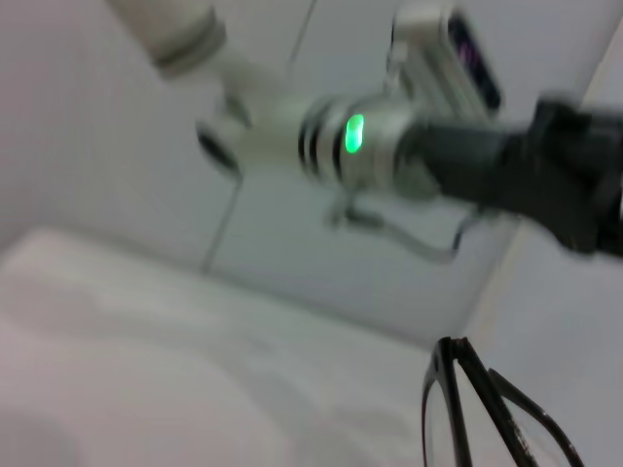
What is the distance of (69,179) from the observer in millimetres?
661

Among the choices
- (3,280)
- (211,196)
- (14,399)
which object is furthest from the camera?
(211,196)

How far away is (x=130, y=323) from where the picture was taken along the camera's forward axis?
0.553m

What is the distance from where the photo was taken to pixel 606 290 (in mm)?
616

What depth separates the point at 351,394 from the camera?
593mm

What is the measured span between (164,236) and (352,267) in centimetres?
23.4

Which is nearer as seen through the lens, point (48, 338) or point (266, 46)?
point (48, 338)

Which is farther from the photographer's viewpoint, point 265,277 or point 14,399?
point 265,277

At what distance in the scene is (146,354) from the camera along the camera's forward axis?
1.669 feet

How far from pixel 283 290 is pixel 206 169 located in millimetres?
176

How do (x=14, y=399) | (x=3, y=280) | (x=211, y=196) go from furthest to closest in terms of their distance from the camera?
(x=211, y=196), (x=3, y=280), (x=14, y=399)

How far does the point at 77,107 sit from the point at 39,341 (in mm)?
293

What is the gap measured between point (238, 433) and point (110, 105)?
39.6cm

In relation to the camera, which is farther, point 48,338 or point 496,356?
point 496,356

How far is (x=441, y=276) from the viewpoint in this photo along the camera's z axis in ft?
2.527

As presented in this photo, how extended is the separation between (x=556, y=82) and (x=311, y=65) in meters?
0.309

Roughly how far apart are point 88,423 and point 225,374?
0.522ft

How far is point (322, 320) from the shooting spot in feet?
2.478

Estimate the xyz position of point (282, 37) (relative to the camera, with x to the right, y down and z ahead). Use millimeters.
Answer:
(-40, -225, 672)

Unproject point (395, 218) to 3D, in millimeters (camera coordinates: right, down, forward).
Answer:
(98, -21, 741)

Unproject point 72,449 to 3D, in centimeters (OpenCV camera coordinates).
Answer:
(-14.6, 12.8, 35.3)

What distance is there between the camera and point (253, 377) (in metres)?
0.545

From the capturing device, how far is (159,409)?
0.435 meters
